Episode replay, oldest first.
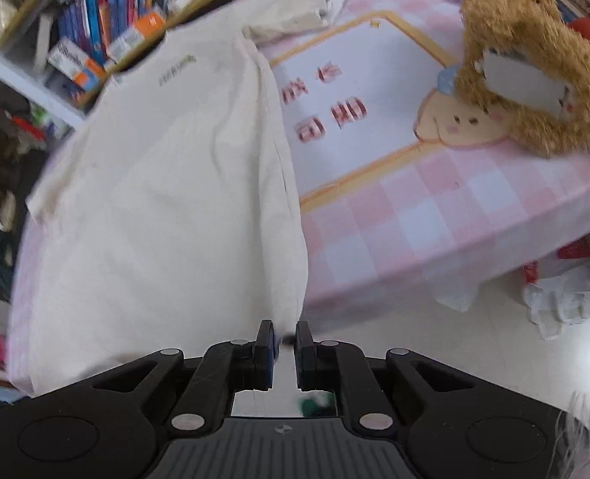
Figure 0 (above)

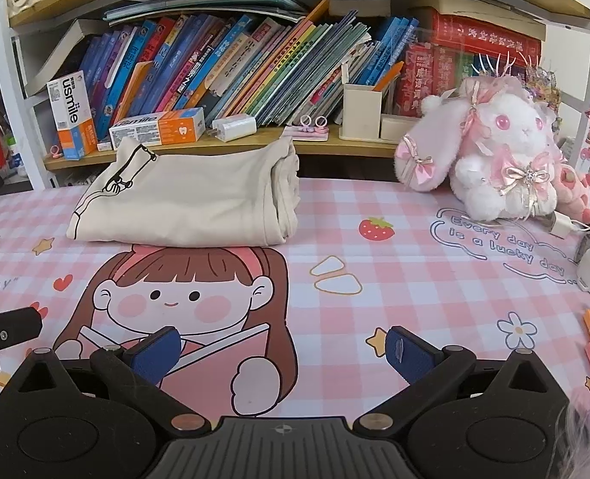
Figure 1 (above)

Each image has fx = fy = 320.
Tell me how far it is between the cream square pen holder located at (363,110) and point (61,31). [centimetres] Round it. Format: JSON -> {"result_cm": 60}
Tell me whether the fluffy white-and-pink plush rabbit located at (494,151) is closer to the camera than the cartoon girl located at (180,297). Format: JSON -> {"result": false}
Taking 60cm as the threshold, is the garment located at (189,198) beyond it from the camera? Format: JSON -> {"result": false}
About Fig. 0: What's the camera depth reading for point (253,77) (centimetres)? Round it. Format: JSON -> {"result_cm": 29}
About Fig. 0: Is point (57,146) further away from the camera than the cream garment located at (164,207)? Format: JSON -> {"result": true}
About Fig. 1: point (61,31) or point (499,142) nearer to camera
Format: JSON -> {"result": "point (499,142)"}
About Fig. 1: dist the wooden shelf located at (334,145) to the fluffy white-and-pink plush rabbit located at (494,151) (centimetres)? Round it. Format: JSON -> {"result_cm": 20}
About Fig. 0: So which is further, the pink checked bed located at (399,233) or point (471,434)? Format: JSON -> {"result": "pink checked bed located at (399,233)"}
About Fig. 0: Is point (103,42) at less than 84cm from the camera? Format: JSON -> {"result": true}
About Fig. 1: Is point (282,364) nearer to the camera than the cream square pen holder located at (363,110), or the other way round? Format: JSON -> {"result": "point (282,364)"}
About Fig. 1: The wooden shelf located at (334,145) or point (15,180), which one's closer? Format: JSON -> {"result": "wooden shelf located at (334,145)"}
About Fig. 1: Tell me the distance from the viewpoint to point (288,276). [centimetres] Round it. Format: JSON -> {"result_cm": 27}
